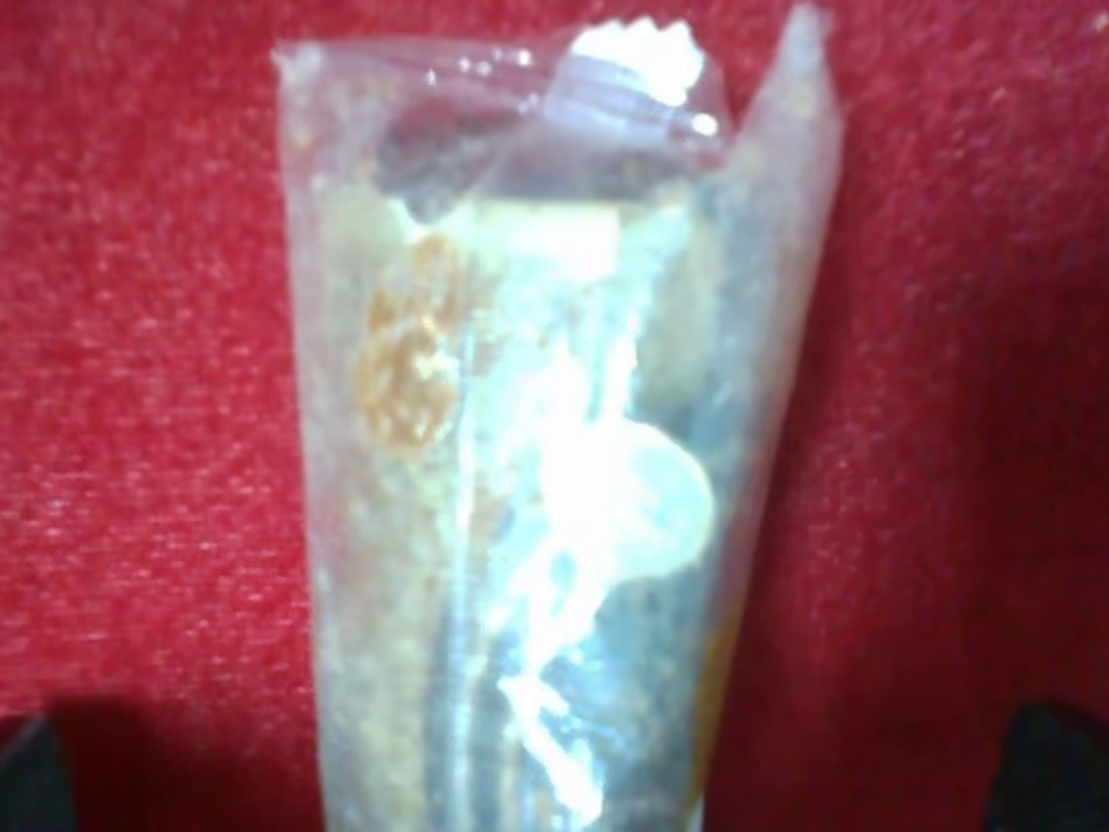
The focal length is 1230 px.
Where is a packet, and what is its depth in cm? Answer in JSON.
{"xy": [552, 271], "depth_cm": 8.8}
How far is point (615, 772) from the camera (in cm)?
9.3
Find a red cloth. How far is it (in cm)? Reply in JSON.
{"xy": [67, 449], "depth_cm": 12.6}
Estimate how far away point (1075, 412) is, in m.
0.13
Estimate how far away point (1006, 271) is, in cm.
12.4
